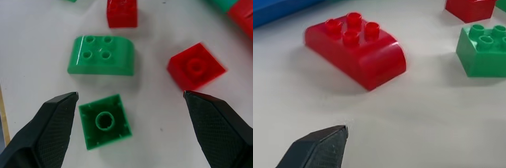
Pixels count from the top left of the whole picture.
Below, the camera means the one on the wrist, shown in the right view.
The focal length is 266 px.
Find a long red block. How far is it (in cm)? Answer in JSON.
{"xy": [355, 49], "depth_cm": 14.4}
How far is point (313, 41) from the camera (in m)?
0.162
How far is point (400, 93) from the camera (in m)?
0.150
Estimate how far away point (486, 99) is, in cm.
15.5
